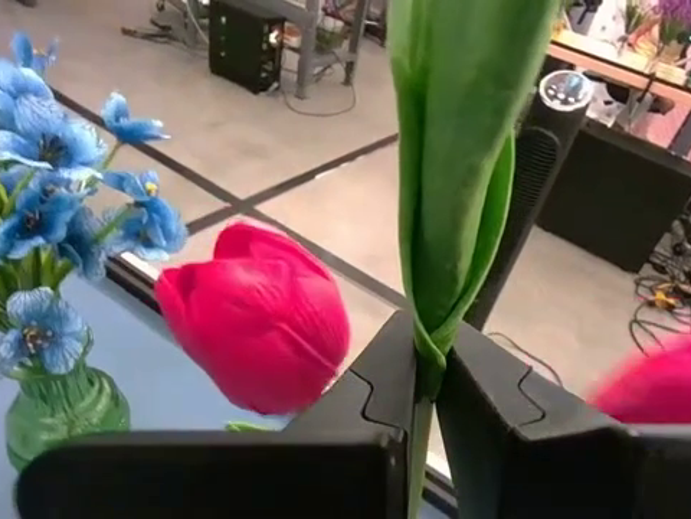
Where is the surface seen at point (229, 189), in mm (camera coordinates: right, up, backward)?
(-546, 335, -2282)

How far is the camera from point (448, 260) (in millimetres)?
82

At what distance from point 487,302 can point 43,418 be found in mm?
1233

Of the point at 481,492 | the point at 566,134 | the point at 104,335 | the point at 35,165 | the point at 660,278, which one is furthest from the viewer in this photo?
the point at 660,278

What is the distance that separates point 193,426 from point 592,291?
219.8cm

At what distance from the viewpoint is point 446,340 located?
0.086 metres

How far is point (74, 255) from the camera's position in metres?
0.201

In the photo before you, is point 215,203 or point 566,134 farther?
point 215,203

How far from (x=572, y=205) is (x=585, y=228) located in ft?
0.473

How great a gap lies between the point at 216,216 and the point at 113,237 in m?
1.962

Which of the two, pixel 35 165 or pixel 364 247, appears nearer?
pixel 35 165

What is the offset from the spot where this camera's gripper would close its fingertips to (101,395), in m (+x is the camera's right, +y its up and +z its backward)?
(-0.185, -0.075, -0.225)

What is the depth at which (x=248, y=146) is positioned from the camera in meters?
2.641

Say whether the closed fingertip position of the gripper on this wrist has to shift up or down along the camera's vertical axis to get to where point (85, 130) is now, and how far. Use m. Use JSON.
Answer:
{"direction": "up", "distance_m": 0.063}

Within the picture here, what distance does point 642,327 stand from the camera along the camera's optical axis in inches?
78.96

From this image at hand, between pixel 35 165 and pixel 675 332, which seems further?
pixel 675 332

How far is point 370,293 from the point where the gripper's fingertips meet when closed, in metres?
1.780

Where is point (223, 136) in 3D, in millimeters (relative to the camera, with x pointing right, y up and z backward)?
(-674, 692, -2679)

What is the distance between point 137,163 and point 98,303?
2033 millimetres

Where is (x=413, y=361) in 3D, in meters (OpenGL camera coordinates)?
(0.012, -0.017, -0.079)

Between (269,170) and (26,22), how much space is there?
2419 millimetres

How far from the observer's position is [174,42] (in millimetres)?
3729

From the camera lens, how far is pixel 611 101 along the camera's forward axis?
2.794 metres

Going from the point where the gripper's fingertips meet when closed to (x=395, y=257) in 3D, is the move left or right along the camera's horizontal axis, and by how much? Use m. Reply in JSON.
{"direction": "right", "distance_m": 0.207}

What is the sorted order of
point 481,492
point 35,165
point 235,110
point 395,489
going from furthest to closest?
point 235,110 → point 35,165 → point 481,492 → point 395,489

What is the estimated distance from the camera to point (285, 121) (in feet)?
9.764

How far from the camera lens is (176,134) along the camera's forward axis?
2.612 m
